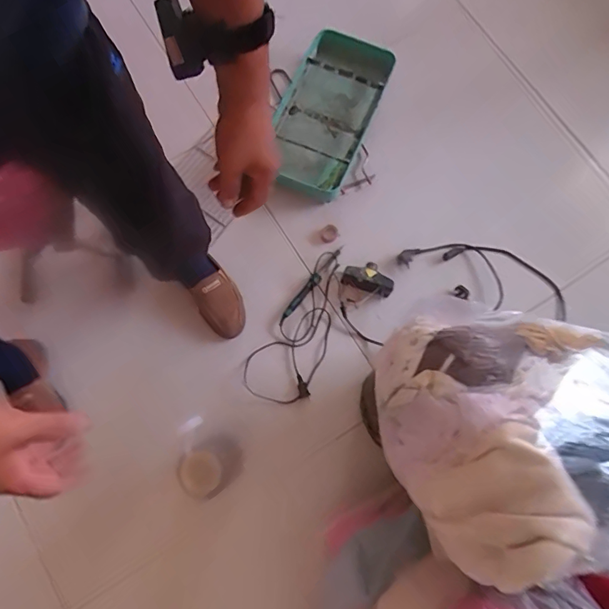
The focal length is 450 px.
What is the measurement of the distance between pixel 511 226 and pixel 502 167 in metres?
0.197

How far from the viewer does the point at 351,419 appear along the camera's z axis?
3.255ft

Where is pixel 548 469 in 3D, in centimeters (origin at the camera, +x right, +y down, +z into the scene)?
(27.7, 18.8, 51.5)

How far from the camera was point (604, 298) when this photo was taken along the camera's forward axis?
1294 mm

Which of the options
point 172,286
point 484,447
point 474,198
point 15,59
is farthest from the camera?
point 474,198

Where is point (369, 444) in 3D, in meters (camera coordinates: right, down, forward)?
(0.140, 0.300, 0.973)

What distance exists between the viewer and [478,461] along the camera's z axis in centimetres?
55.9

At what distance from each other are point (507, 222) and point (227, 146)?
4.331 ft

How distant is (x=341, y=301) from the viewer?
3.454ft

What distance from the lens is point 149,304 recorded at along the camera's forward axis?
3.504ft

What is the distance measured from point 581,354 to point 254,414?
24.77 inches

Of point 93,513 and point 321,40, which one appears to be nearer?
point 93,513

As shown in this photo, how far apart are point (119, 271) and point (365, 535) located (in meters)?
0.770

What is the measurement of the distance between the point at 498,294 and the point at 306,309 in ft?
1.492

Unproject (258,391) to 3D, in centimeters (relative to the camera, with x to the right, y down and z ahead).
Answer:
(-10.1, 19.0, 99.7)

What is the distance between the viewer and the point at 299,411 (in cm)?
99.3

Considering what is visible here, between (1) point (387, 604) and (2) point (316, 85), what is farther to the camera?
(2) point (316, 85)

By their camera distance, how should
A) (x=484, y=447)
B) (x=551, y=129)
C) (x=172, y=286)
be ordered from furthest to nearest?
(x=551, y=129) > (x=172, y=286) > (x=484, y=447)

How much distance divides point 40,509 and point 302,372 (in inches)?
24.63

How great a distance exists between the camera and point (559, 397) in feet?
1.957

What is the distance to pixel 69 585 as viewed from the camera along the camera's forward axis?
941mm

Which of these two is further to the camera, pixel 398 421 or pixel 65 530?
pixel 65 530

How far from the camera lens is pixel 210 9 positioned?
0.409 metres
